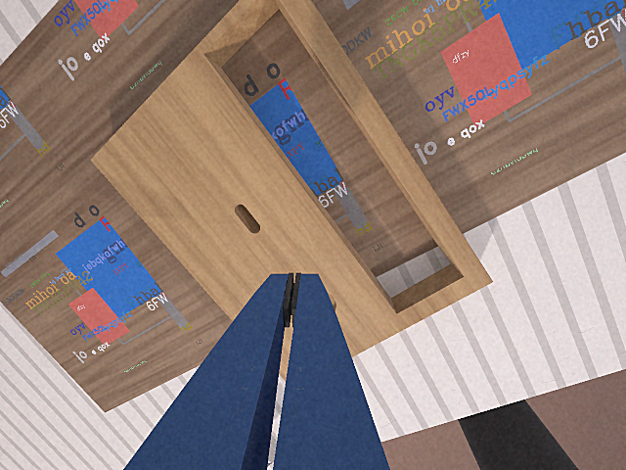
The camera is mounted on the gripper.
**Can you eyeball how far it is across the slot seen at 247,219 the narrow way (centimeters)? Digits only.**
0.7

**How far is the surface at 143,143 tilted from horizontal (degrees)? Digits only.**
0

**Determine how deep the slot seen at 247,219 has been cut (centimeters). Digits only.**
1.2

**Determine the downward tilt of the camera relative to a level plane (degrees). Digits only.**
73

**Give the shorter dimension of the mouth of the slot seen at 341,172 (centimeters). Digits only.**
4.3

